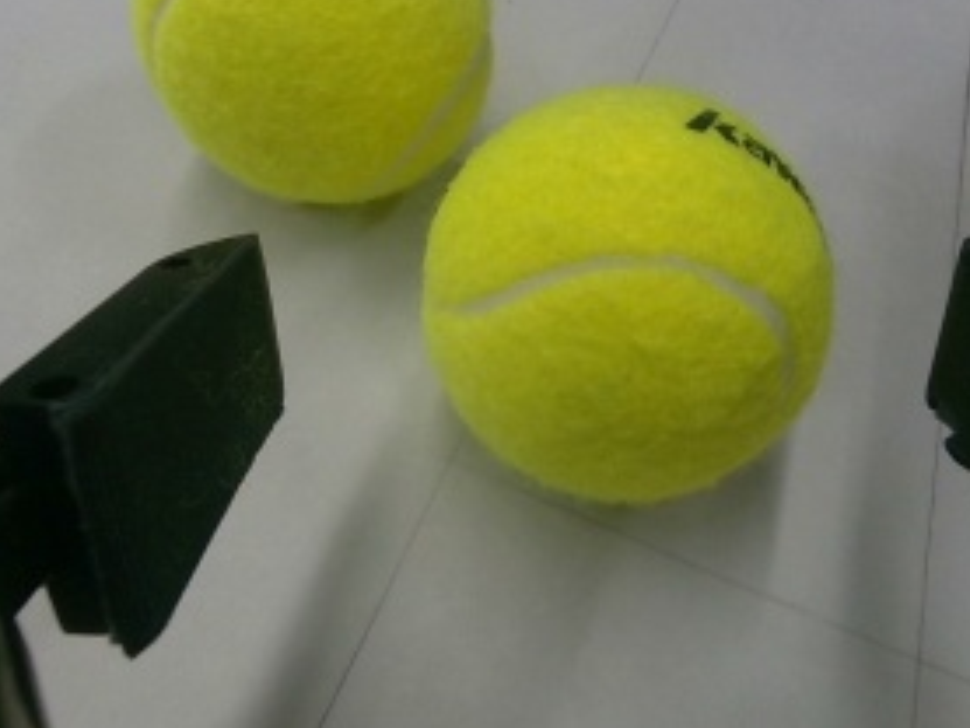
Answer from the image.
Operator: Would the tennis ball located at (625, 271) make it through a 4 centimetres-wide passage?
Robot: no
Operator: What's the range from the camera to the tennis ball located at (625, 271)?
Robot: about 9.7 centimetres
